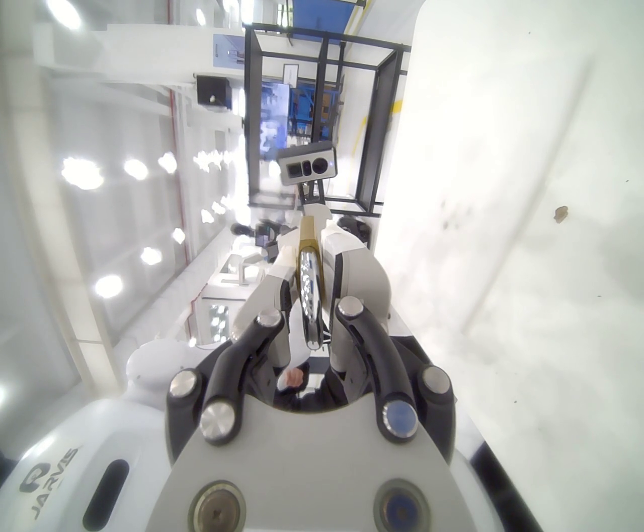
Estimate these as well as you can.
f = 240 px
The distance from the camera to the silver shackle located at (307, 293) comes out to 10.5 centimetres.
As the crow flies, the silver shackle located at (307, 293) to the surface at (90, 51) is 461.7 centimetres.
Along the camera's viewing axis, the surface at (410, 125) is 48.7 centimetres out.
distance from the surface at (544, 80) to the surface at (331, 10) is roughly 538.3 centimetres
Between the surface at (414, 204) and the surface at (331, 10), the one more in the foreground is the surface at (414, 204).
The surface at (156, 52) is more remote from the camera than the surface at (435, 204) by 269.4 centimetres.
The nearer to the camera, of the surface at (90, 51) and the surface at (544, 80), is the surface at (544, 80).
